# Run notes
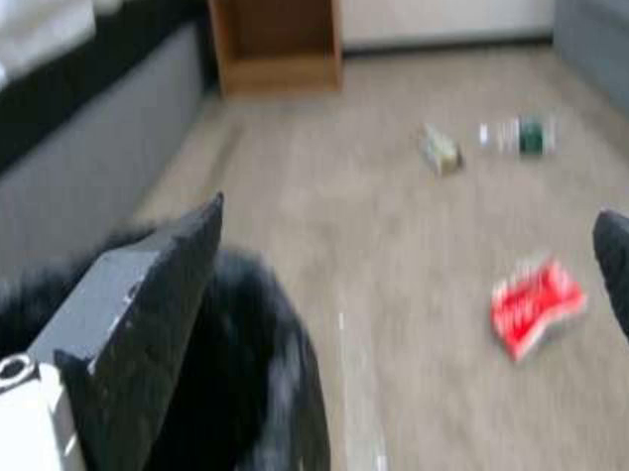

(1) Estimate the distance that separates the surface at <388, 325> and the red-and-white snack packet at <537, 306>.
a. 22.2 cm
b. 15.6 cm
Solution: a
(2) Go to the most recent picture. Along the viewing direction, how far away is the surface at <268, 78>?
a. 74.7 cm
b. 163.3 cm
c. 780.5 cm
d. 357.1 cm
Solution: b
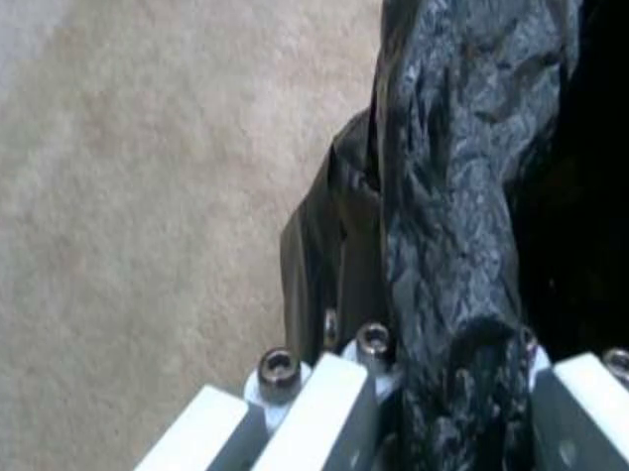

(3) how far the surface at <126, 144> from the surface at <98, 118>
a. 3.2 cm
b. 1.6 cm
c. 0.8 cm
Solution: a
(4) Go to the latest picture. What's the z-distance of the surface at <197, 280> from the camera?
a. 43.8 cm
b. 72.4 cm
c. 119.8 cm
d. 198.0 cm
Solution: a
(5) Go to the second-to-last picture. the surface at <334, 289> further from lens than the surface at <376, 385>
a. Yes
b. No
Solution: a
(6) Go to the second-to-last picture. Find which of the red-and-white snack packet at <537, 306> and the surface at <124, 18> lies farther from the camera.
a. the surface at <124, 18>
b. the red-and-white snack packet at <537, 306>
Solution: a
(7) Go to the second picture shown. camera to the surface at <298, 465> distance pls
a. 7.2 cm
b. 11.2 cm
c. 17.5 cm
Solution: a
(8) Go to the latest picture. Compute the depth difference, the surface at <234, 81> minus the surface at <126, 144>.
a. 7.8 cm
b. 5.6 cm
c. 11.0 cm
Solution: a
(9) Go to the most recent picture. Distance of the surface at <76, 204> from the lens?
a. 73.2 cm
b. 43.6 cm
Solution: b
